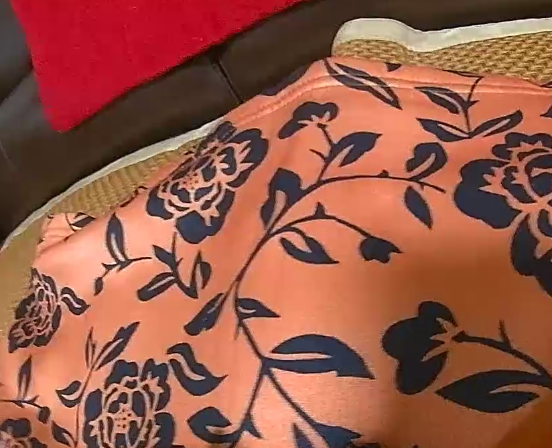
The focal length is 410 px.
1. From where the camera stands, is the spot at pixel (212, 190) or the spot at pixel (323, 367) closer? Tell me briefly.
The spot at pixel (323, 367), I think.
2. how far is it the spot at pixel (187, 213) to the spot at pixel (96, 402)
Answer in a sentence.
It comes to 10.1 centimetres.
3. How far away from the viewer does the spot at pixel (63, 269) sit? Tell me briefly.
22.3 centimetres, roughly.
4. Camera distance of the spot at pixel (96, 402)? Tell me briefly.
Approximately 16.8 centimetres.
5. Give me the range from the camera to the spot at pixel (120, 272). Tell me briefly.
Somewhere near 20.4 centimetres.
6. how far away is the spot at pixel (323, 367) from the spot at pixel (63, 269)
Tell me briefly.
About 17.8 centimetres.
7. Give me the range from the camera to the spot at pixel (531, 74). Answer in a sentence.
It's about 21.3 centimetres away.
